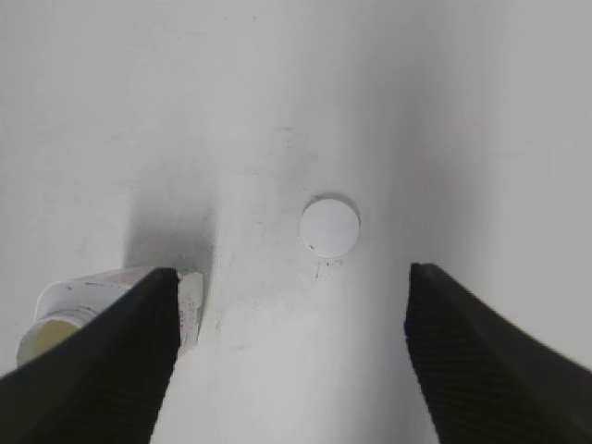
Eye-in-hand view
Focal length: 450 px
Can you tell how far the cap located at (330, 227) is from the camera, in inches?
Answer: 11.7 in.
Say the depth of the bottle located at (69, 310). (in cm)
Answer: 20.3 cm.
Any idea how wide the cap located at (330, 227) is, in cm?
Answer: 3.9 cm.
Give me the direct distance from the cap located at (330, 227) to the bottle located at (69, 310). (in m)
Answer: 0.158 m.
